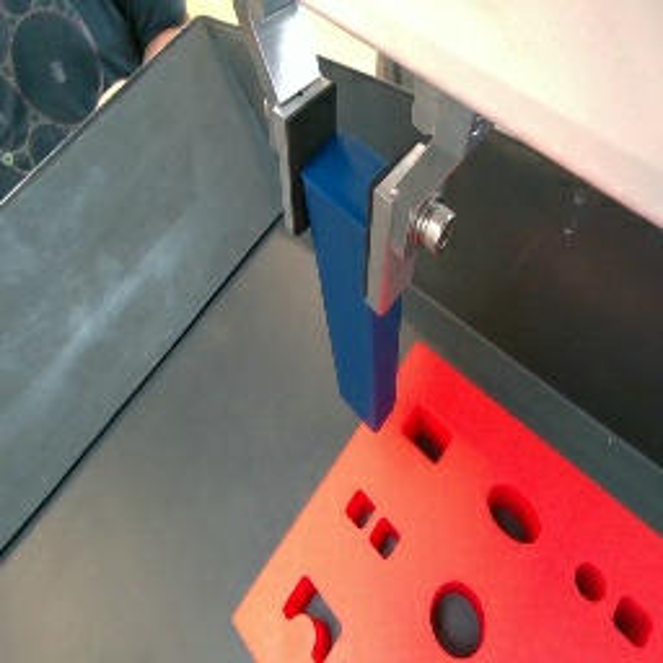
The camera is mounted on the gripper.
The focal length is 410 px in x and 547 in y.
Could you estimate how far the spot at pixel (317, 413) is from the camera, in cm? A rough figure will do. I'd say 41 cm.
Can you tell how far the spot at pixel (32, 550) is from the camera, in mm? Estimated at 422 mm.
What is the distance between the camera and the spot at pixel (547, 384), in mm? Looks like 366 mm.
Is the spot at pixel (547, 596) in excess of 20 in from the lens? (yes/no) No
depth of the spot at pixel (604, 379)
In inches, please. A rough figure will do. 13 in from the camera.
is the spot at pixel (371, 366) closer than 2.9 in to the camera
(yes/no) No
